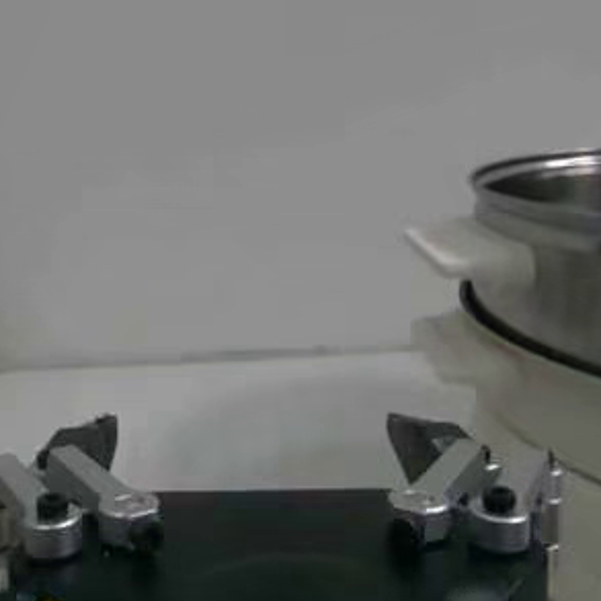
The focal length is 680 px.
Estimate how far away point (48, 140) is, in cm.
65.7
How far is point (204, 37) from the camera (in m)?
0.629
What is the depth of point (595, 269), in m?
0.285
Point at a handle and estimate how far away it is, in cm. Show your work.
Position in the image: (466, 251)
Edges: (414, 247), (533, 254)
Apparent size = √((533 - 414)² + (254 - 247)²) = 119 px
Actual size ≈ 5.9 cm
Distance = focal length · actual size / apparent size = 680 · 5.9 / 119 = 33.7 cm
